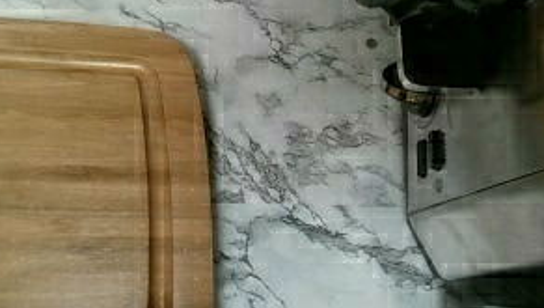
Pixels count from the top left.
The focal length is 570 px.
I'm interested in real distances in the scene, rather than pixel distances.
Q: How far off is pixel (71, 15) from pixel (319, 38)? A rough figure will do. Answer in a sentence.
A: I get 5 in.
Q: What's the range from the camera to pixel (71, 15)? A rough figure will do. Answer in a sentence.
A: Pixel (71, 15) sits about 11 in away.
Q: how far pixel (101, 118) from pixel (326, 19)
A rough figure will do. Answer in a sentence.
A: My estimate is 5 in.
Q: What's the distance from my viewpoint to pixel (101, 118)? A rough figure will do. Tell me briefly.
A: Depth: 10 in.
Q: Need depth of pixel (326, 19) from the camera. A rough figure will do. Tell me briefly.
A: Depth: 12 in.
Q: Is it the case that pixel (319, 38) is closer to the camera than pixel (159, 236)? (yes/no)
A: no
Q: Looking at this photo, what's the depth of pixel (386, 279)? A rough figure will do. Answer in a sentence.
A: It's about 11 in away.
